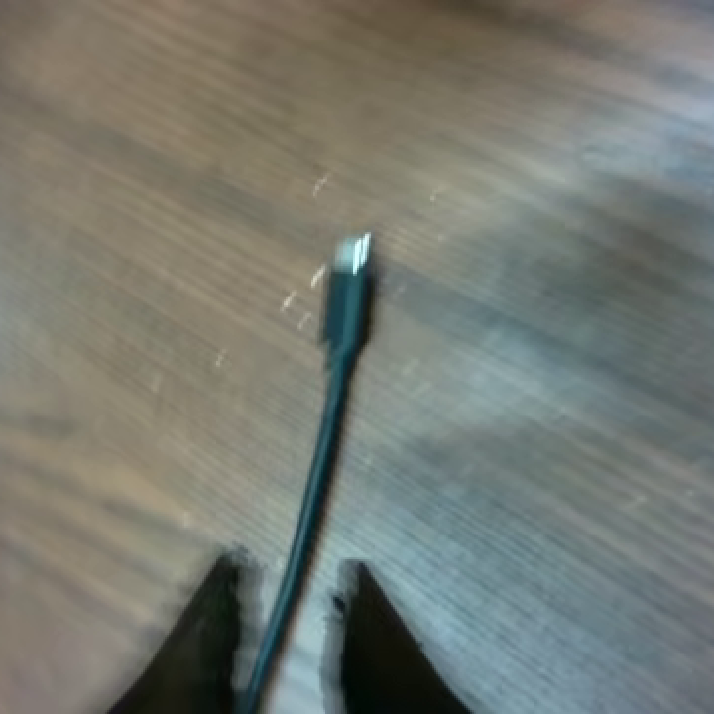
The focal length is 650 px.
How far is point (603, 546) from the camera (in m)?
0.141
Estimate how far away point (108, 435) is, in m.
0.204
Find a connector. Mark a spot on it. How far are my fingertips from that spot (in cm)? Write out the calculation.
Where the fingertips would meet: at (304, 590), depth ≈ 9.5 cm
Connector: at (348, 294), depth ≈ 15.9 cm
Ahead = object depth - fingertip depth = 15.9 - 9.5 = 6.4 cm
Right of the fingertips ≈ 1.1 cm
Down from the fingertips ≈ -4.9 cm
Distance = √(ahead² + right² + down²) = √(6.4² + 1.1² + (-4.9)²) = 8.1 cm
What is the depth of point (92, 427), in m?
0.207
